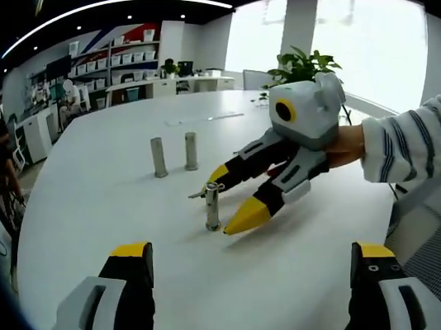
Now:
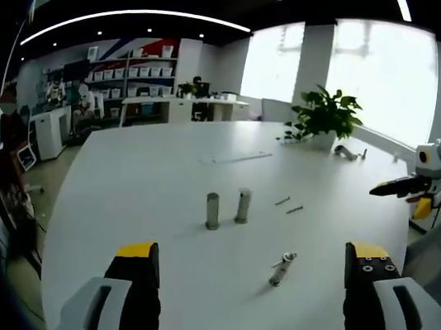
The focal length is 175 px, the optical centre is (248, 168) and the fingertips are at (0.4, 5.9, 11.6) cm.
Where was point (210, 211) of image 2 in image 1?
[155, 157]
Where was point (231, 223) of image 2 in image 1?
[181, 171]
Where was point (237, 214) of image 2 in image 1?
[186, 161]
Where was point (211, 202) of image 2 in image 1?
[155, 147]
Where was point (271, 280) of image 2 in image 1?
[207, 224]
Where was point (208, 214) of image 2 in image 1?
[154, 161]
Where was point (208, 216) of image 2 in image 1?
[155, 163]
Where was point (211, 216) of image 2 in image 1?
[157, 163]
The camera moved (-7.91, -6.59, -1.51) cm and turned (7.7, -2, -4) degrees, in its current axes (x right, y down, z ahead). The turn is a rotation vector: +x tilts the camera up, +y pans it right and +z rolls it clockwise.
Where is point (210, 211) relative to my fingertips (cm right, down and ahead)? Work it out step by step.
In image 1: (155, 157)
Lens distortion: too large to triangulate
Depth by eye ≈ 27.5 cm
Right of the camera ≈ -6.2 cm
Down from the camera ≈ 7.0 cm
From the fingertips = (right, down, depth) − fingertips = (-6.2, 7.0, 27.5) − (0.4, 5.9, 11.6) = (-6.6, 1.1, 15.9) cm
Would the fingertips close on that exact spot? no
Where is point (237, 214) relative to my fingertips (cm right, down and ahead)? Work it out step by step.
In image 1: (186, 161)
Lens distortion: small
Corrected for the turn = (186, 161) rotated by (-7.7, 2, 4) degrees = (192, 180)
Parallax in x = 192 − 237 = -45 px
Pixels from centre = 192 − 248 = -56 px
Depth = (focal length × move right − pixels from centre × move ahead) / parallax = (175 × (-7.91) − (-56) × (-1.51)) / (-45) = (-1384.25 − 84.56) / (-45) = -1468.81 / (-45) = 32.6 cm
Right of the camera ≈ -2.1 cm
Down from the camera ≈ 8.9 cm
From the fingertips = (right, down, depth) − fingertips = (-2.1, 8.9, 32.6) − (0.4, 5.9, 11.6) = (-2.5, 3.0, 21.0) cm
Would the fingertips close on that exact spot? no
